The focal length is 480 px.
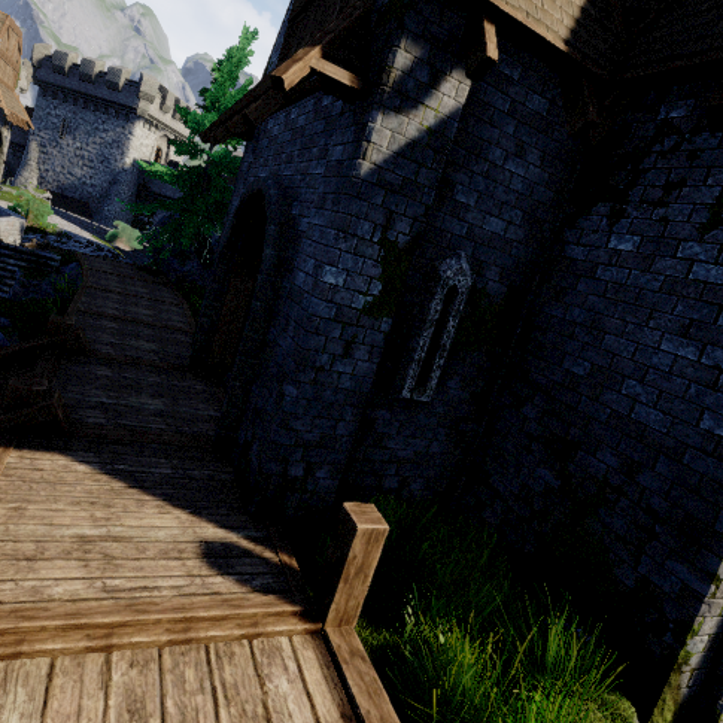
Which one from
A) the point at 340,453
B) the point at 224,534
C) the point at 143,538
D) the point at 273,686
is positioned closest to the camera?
the point at 273,686

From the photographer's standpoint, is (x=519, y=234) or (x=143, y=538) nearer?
(x=143, y=538)

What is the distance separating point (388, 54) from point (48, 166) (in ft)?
159

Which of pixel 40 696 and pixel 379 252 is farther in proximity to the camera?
pixel 379 252

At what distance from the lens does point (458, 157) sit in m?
5.33

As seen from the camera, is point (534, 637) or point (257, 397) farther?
point (257, 397)

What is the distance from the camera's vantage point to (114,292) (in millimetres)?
13397

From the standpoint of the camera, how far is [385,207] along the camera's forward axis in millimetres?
4938

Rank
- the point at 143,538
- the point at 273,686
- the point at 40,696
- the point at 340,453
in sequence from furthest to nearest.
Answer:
1. the point at 340,453
2. the point at 143,538
3. the point at 273,686
4. the point at 40,696

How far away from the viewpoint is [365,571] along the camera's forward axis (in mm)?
4486

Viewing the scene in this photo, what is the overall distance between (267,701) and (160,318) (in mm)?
10443

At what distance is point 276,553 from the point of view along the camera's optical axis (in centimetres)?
514

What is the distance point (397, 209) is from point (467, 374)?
2534 millimetres

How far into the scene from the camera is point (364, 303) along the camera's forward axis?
5216 mm

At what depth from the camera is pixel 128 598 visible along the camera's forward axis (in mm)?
4001

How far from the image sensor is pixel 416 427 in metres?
6.40

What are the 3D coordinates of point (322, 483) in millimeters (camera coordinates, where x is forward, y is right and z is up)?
(5795, -472, -1411)

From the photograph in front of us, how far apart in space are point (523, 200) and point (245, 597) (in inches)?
211

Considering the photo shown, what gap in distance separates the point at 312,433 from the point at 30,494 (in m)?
2.86

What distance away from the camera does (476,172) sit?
5496 mm

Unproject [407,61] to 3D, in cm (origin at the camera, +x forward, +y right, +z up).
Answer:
(451, 46, 300)

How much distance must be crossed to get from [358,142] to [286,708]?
4.93 metres

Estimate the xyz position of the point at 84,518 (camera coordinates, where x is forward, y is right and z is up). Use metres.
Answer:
(4.66, -2.68, -1.49)
